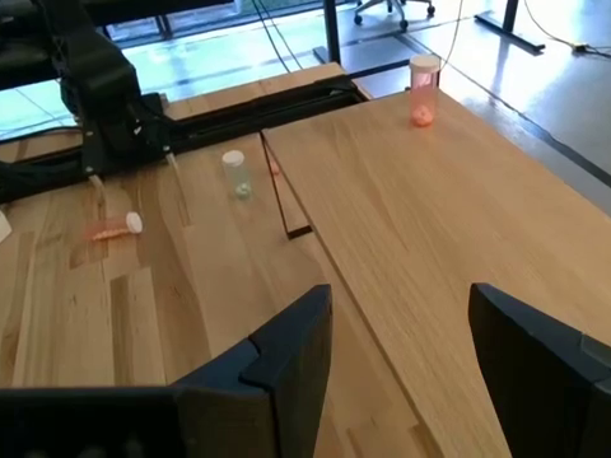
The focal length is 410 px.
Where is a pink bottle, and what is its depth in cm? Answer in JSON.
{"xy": [427, 62], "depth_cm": 36.0}
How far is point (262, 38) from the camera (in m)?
3.136
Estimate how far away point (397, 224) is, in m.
0.305
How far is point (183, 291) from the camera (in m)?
0.451
